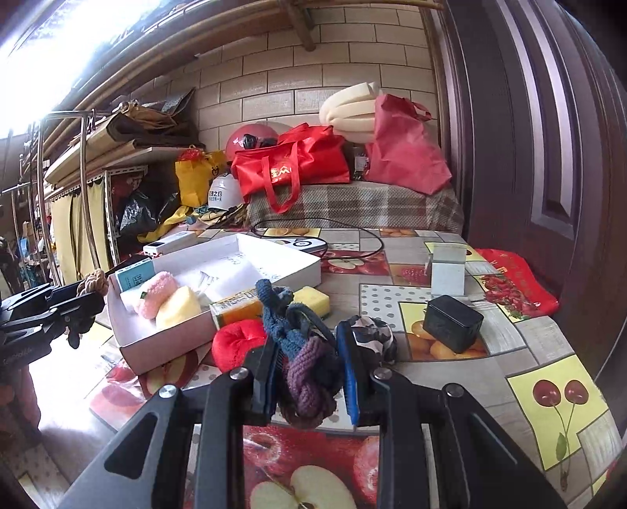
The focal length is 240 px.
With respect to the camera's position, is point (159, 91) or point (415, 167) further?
point (159, 91)

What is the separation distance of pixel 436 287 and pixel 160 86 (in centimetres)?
175.3

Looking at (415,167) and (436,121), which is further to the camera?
(436,121)

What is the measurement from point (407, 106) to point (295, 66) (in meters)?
0.605

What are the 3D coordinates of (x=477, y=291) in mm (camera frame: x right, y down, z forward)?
(265, 41, 318)

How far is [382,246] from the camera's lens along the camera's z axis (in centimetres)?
52.5

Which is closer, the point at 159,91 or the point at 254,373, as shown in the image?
the point at 254,373

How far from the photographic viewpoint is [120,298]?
1.061 ft

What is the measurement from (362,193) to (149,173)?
3.749ft

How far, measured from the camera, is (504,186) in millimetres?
567

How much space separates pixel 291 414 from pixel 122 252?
1.293 meters

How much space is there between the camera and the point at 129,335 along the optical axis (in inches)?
9.47

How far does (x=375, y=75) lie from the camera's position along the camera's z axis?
82.2 cm

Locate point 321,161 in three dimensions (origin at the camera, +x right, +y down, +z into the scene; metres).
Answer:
(0.033, -0.328, 0.709)

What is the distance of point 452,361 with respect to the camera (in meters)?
0.205

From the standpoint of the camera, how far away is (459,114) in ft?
1.946

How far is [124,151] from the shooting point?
660 mm

